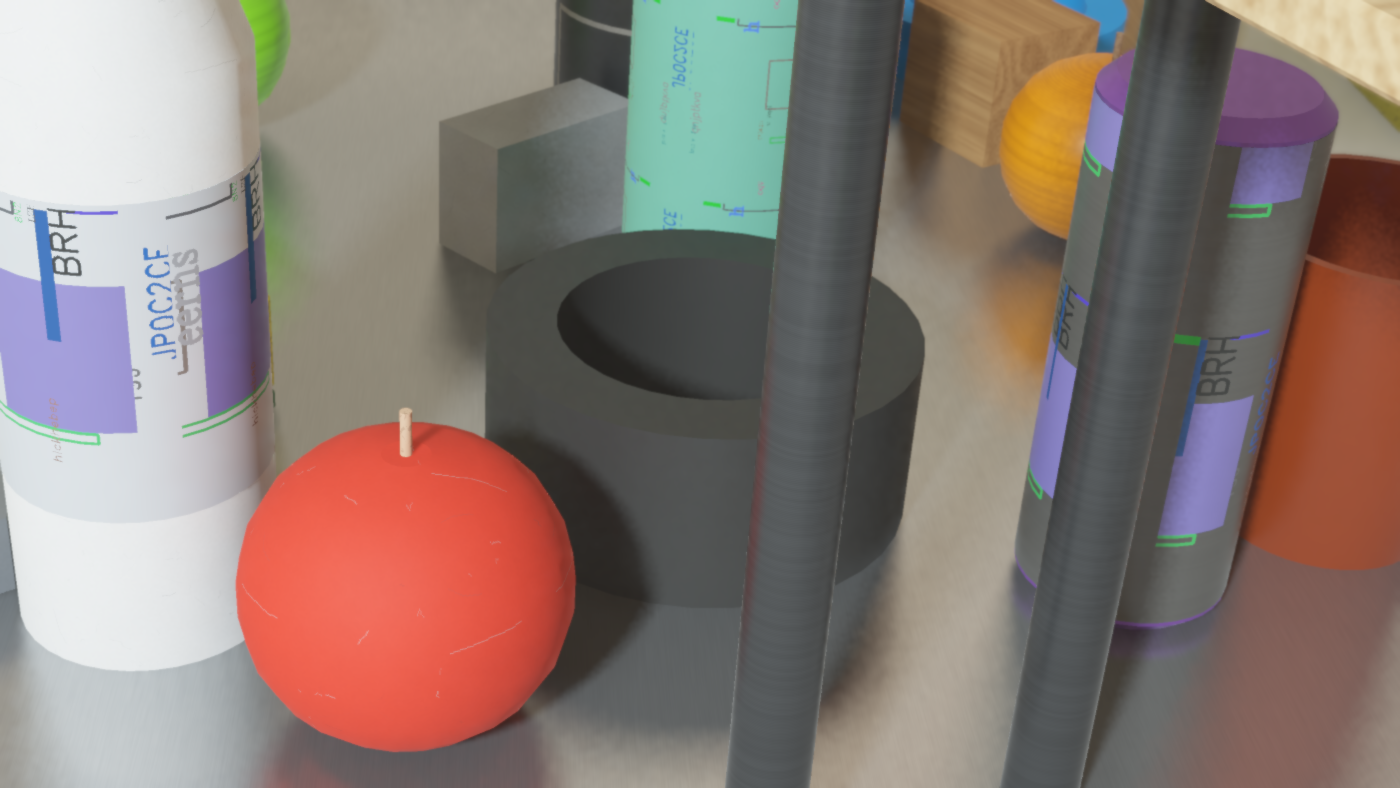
From the lens, the block at (982, 65) is about 0.713 metres away.
Straight-line distance, the spot at (163, 200) to the spot at (1280, 207): 0.233 metres.
From the viewpoint of this photo, the spot at (163, 200) is 0.395 metres away.
Along the camera's viewing axis, the spot at (166, 32) is 0.384 metres out.
The spot at (420, 103) appears at a camera distance of 0.744 metres.
Looking at the spot at (1394, 210) and the spot at (1280, 207), what sits nearer the lens is the spot at (1280, 207).
The distance between the camera and the spot at (1380, 489) comes out to 0.498 metres.
